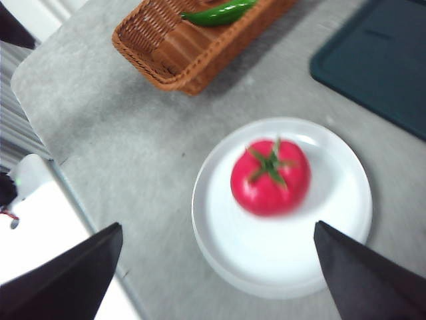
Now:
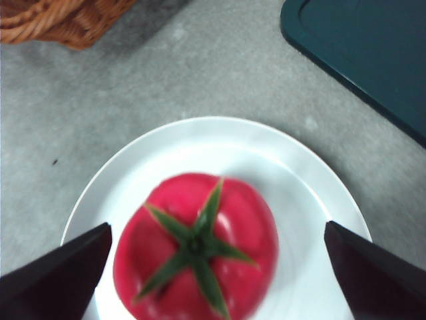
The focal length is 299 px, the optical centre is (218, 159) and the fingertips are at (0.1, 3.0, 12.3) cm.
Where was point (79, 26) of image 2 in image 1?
[197, 82]
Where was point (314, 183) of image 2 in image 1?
[332, 149]
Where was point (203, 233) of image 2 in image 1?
[273, 159]
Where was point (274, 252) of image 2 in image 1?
[309, 173]
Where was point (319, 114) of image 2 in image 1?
[335, 114]
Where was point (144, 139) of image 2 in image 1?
[236, 134]
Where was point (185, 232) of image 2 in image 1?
[264, 159]
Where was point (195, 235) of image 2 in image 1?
[269, 160]
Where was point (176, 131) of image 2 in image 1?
[253, 129]
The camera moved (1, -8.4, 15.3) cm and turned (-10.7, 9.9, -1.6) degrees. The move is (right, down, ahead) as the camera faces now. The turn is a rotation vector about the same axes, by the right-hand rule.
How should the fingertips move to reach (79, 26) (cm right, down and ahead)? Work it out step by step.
In image 1: (197, 82)
Lens distortion: small
Corrected for the turn = (197, 82) rotated by (10.7, -9.9, 1.6) degrees = (144, 14)
Disparity in x = 144 − 79 = 65 px
Pixels from centre = 144 − 218 = -74 px
Depth = (focal length × move right − pixels from centre × move ahead) / disparity = (299 × 1 − (-74) × 15.3) / 65 = (299 − (-1132.2)) / 65 = 1431.2 / 65 = 22.0 cm
Right of the camera ≈ -10.1 cm
Down from the camera ≈ -9.7 cm
From the fingertips = (right, down, depth) − fingertips = (-10.1, -9.7, 22.0) − (0.1, 3.0, 12.3) = (-10.2, -12.7, 9.7) cm
Between the fingers? no
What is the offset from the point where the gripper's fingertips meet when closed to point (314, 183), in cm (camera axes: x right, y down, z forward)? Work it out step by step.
In image 1: (332, 149)
Lens distortion: small
Corrected for the turn = (332, 149) rotated by (10.7, -9.9, 1.6) degrees = (279, 96)
Disparity in y = 96 − 183 = -87 px
Pixels from centre = 96 − 159 = -63 px
Depth = (focal length × move down − pixels from centre × move ahead) / disparity = (299 × (-8.4) − (-63) × 15.3) / (-87) = (-2511.6 − (-963.9)) / (-87) = -1547.7 / (-87) = 17.8 cm
Right of the camera = (x − centre x) × depth / focal length = (314 − 218) × 17.8 / 299 = 5.7 cm
Down from the camera = (y − centre y) × depth / focal length = (183 − 159) × 17.8 / 299 = 1.4 cm
From the fingertips = (right, down, depth) − fingertips = (5.7, 1.4, 17.8) − (0.1, 3.0, 12.3) = (5.6, -1.6, 5.5) cm
Between the fingers? no
